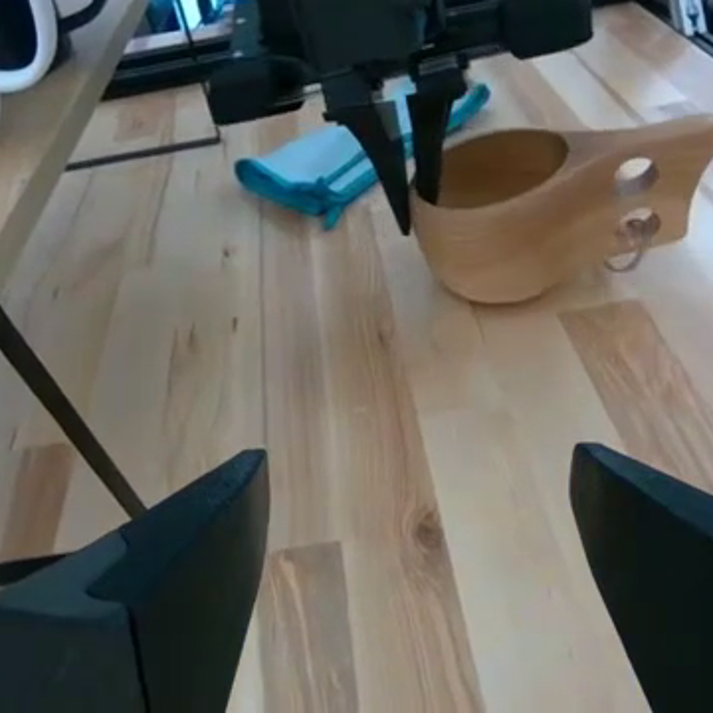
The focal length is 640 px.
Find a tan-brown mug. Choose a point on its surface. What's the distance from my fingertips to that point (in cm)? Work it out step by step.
Where the fingertips would meet: at (416, 475), depth ≈ 11.0 cm
Tan-brown mug: at (519, 206), depth ≈ 31.1 cm
Ahead = object depth − fingertip depth = 31.1 − 11.0 = 20.1 cm
Right of the fingertips ≈ 6.9 cm
Down from the fingertips ≈ -9.5 cm
Straight-line distance = √(ahead² + right² + down²) = √(20.1² + 6.9² + (-9.5)²) = 23.3 cm
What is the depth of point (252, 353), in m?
0.37
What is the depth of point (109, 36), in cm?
33.3
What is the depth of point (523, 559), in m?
0.26
